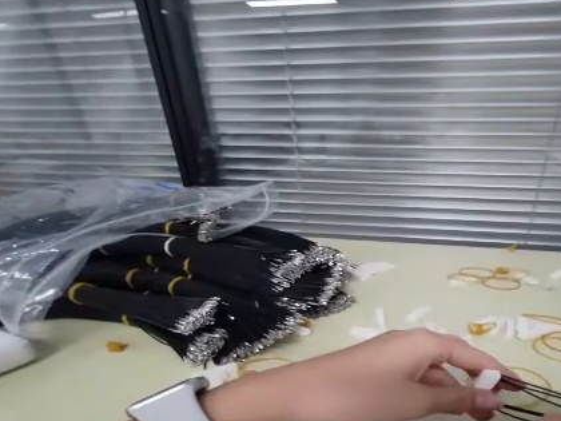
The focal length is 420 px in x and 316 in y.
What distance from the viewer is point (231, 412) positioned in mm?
152

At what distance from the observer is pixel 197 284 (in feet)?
1.349

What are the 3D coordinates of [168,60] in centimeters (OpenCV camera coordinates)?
(-13.8, -25.0, 72.8)

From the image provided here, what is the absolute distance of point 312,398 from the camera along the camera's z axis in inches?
6.14

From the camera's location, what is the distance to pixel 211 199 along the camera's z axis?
49.2 centimetres

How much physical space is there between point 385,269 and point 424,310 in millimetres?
139

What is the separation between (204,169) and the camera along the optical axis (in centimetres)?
77.0

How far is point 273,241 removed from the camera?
1.425 feet

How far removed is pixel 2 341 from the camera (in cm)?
32.5

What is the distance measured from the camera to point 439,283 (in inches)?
17.03

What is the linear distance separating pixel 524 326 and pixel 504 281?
142 mm

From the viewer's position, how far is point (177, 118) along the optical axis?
0.742m

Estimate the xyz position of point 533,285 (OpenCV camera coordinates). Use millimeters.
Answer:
(275, 99, 412)

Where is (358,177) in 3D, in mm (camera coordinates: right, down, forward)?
(128, -68, 715)
